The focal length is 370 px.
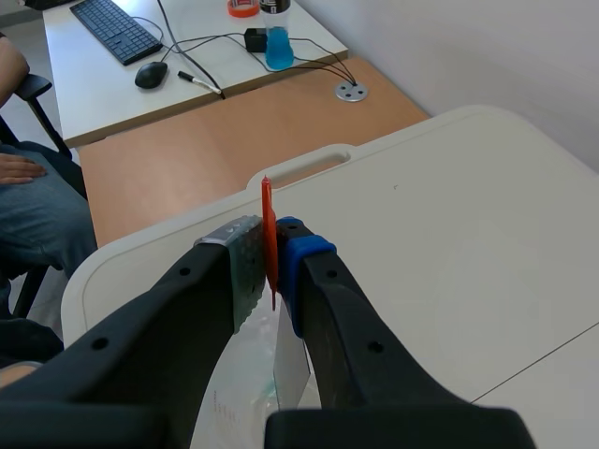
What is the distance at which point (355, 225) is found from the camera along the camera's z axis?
0.366 meters

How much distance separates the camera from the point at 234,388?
0.283 metres

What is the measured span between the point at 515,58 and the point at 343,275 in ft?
1.990

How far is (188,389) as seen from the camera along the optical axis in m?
0.084

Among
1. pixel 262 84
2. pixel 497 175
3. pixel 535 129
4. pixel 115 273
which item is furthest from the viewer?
pixel 262 84

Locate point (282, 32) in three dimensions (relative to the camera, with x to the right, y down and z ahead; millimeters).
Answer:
(-53, -450, 860)

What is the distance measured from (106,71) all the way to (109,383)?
1055 mm

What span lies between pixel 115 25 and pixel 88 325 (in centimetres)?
100.6

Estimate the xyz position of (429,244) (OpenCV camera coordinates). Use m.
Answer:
(0.119, 0.021, 0.350)

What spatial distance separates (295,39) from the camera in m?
0.971

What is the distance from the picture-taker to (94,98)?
2.783 ft

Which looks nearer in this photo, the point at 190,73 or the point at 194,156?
the point at 194,156

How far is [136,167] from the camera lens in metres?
0.727

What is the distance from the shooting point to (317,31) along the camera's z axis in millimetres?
992

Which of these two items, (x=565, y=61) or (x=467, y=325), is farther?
(x=565, y=61)

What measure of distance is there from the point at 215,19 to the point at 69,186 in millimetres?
617

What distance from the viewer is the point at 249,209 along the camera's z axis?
14.97 inches
